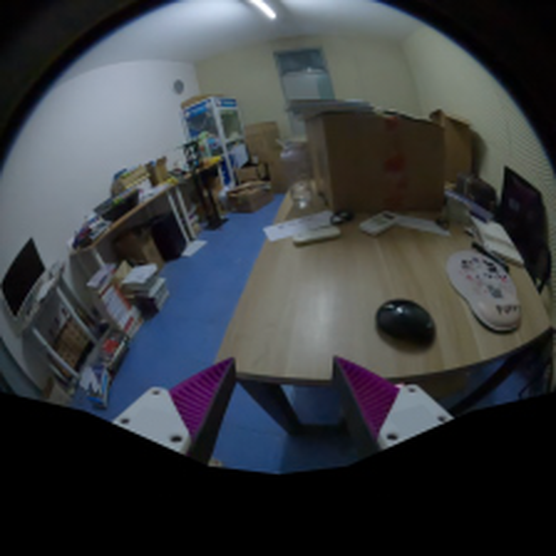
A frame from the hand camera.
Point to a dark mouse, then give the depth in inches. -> 405,321, 10.4 in
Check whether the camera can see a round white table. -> No.
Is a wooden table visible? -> Yes.
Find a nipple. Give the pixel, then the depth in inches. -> Not found.
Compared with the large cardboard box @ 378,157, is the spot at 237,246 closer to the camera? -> No.
